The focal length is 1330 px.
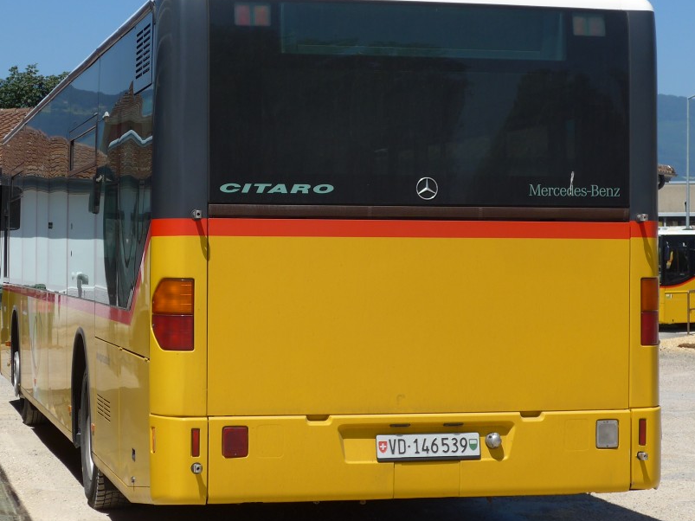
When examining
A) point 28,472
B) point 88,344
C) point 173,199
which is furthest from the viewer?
point 28,472

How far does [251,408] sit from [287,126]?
143 centimetres

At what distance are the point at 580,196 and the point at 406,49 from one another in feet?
4.01

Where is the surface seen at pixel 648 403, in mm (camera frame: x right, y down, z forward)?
(1630, 775, 7225)

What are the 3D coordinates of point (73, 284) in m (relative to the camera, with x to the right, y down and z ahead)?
(-1.94, 0.17, 9.41)

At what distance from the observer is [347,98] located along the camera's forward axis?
6825 millimetres

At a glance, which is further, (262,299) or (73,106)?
(73,106)

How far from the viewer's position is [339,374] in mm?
6801

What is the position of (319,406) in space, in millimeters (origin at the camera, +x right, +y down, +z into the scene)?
(-141, 740, 6764)

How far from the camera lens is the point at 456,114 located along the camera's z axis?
274 inches

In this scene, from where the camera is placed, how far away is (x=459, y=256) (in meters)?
6.96

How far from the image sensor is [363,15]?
6.86 metres

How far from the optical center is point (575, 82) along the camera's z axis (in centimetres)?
712

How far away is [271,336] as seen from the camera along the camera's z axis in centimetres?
672

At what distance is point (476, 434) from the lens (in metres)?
6.95

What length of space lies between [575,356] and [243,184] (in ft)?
6.56

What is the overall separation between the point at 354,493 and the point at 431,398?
63 cm

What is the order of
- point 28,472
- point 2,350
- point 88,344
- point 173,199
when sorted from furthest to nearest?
point 2,350 → point 28,472 → point 88,344 → point 173,199

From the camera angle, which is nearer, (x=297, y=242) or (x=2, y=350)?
(x=297, y=242)

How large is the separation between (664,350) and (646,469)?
20.6 meters

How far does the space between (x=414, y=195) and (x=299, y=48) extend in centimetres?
96

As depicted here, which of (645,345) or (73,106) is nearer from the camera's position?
(645,345)

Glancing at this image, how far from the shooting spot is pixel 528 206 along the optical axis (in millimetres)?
7042
